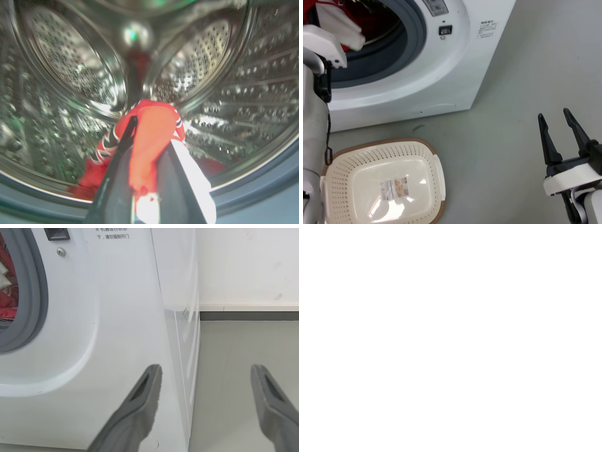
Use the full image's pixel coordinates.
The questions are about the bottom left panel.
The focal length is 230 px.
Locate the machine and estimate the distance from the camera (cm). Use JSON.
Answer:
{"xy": [116, 310], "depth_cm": 27.8}

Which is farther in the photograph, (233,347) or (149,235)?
(233,347)

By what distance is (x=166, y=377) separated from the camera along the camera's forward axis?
33.6 cm

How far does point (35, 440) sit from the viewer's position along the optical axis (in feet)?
1.859

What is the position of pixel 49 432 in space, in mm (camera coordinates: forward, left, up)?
(519, 207, -195)

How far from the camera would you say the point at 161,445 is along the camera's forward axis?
0.472m

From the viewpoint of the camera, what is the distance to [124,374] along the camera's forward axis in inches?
13.62

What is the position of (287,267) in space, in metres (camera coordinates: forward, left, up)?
(0.732, -0.477, 0.259)

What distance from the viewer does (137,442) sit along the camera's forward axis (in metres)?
0.081

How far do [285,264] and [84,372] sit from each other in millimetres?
740

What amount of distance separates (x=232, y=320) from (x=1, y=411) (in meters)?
0.784

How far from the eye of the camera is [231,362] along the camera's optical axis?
725 millimetres

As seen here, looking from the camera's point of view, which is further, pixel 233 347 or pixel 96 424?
pixel 233 347

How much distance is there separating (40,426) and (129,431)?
505 mm

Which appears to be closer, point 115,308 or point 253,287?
point 115,308

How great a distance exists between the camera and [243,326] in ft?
2.847

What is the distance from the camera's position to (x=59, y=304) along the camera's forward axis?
0.320 m

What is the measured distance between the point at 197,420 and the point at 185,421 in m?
0.179
